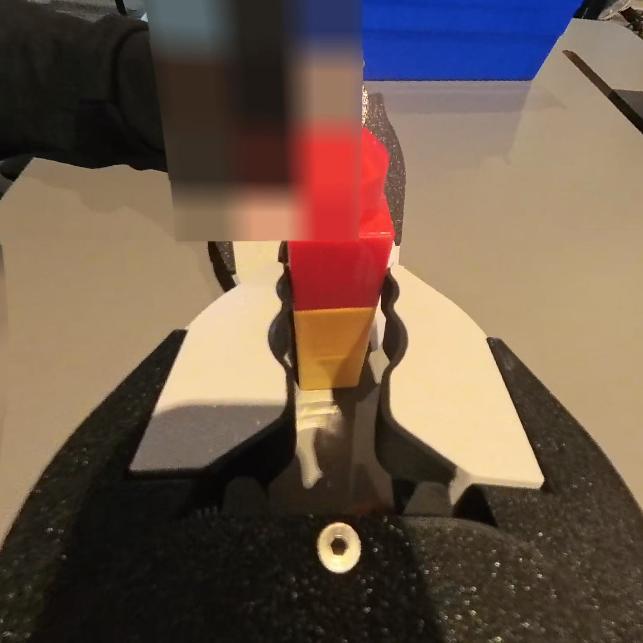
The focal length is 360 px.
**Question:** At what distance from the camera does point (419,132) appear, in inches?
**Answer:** 13.4

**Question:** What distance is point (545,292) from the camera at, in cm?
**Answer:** 24.3

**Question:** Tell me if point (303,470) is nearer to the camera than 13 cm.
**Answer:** nope

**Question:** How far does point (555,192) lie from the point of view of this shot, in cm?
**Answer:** 30.4

